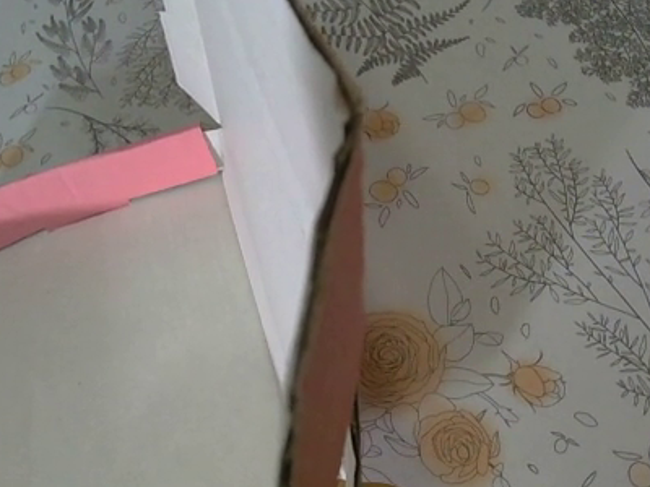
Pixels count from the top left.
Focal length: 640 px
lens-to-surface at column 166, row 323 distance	263 millimeters
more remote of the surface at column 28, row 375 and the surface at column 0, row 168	the surface at column 0, row 168
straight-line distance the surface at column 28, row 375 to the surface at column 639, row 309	247 millimeters
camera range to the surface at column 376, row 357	246 millimeters
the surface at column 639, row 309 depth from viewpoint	246 millimeters
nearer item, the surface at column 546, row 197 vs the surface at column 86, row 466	the surface at column 86, row 466
